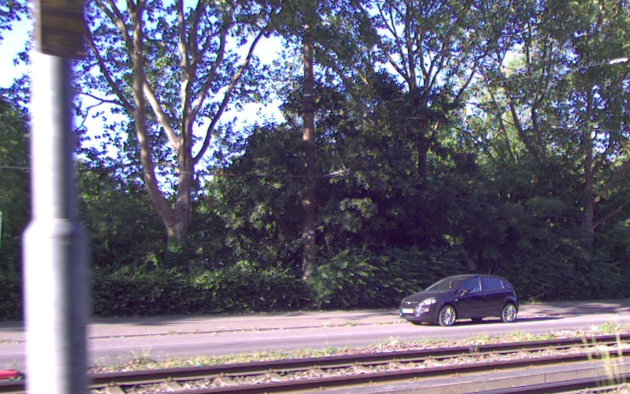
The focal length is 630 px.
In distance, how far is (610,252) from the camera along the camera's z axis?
35.1 metres

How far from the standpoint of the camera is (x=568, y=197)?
31452 millimetres

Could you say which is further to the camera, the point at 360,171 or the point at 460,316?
the point at 360,171

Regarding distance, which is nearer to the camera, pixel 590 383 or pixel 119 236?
pixel 590 383

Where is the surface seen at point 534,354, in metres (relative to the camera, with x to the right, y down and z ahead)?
(3.20, 2.19, 8.81)

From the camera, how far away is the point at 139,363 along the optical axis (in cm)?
883

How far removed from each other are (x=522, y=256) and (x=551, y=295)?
7.38ft

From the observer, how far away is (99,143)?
2774 centimetres

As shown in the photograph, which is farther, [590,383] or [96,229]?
[96,229]

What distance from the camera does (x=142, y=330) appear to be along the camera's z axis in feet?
53.3

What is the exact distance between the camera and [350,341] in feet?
39.9

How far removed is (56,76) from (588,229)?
102 feet

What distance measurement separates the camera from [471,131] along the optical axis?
140ft

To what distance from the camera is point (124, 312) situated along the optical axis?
19706mm

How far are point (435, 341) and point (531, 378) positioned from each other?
11.2 ft

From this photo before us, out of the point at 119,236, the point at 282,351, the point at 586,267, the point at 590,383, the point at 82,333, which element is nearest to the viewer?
the point at 590,383

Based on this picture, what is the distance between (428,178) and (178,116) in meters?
10.4

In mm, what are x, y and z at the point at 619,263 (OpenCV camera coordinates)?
(15948, 3267, 31724)

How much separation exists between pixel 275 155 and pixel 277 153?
73mm

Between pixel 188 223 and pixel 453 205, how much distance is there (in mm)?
10040

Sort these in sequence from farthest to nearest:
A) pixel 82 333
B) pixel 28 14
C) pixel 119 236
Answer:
pixel 119 236 > pixel 82 333 > pixel 28 14

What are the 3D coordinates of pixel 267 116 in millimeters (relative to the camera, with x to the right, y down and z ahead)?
(-1968, -3310, 27900)

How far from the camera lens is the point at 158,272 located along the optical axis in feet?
67.9
